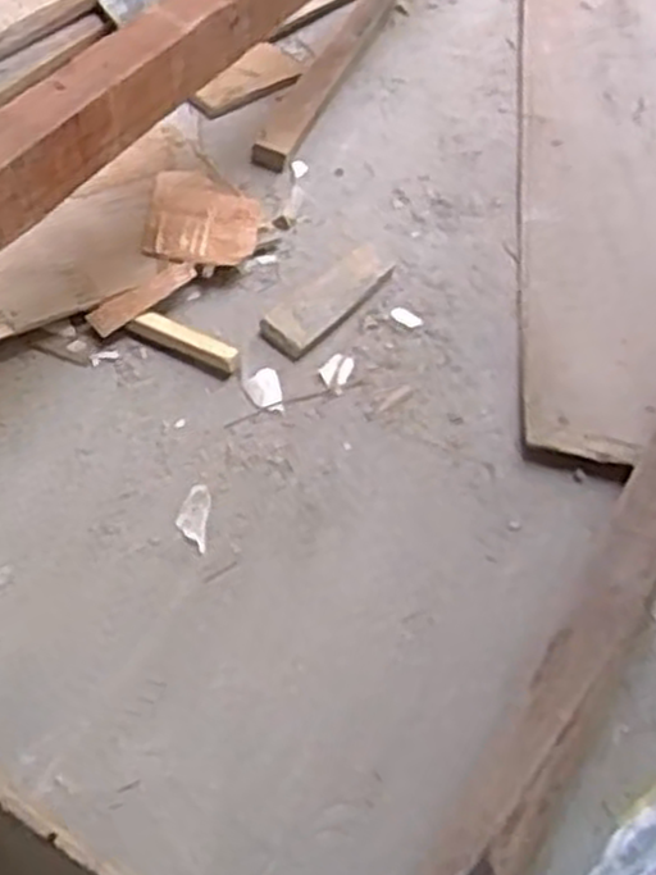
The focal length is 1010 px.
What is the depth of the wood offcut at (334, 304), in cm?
93.2
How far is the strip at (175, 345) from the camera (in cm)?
87.7
